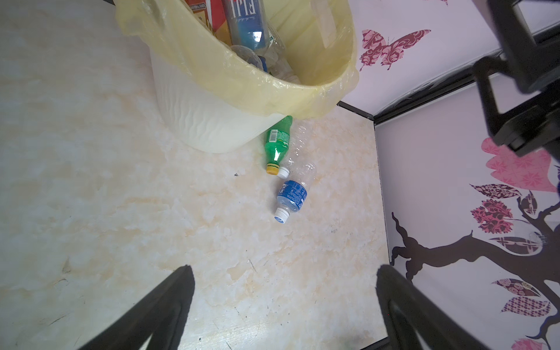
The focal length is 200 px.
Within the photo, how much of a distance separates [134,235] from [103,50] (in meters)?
0.33

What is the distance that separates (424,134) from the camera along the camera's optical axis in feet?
2.33

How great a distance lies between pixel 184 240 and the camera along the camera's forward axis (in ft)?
1.23

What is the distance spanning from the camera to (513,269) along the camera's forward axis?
0.49 m

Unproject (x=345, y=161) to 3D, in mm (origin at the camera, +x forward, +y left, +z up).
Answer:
(671, -212, 18)

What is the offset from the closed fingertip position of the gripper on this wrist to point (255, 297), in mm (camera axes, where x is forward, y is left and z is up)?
(327, 58, -212)

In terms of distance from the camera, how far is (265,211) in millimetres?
474

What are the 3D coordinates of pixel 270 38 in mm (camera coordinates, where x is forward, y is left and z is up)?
(323, 22, 198)

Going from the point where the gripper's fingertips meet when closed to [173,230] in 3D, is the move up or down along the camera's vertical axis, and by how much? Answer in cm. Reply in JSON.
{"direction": "down", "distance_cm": 6.1}

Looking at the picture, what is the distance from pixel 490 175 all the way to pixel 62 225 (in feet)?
3.13

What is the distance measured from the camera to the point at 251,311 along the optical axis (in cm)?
41.0

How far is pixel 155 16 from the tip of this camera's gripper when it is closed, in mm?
204

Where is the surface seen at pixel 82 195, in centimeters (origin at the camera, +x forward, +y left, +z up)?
(31.2, 32.2, -4.3)

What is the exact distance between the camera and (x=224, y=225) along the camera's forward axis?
0.42m

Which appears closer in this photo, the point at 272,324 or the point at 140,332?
the point at 140,332

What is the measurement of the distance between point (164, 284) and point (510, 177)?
786mm

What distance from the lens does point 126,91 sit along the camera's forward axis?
373 millimetres

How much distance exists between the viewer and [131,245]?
33.1 cm

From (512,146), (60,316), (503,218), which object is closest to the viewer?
(512,146)

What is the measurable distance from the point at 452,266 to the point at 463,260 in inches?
1.41

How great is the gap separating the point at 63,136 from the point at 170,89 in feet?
0.70

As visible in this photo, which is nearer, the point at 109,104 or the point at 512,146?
the point at 512,146

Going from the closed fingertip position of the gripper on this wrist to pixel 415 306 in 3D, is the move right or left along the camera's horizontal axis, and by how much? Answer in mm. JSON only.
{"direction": "right", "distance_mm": 48}

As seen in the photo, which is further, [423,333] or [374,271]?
[374,271]

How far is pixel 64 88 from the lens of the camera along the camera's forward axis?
32.7 centimetres

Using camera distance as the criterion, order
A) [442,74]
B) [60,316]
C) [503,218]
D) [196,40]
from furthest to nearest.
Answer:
[442,74] > [503,218] > [60,316] > [196,40]

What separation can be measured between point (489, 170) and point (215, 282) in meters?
0.77
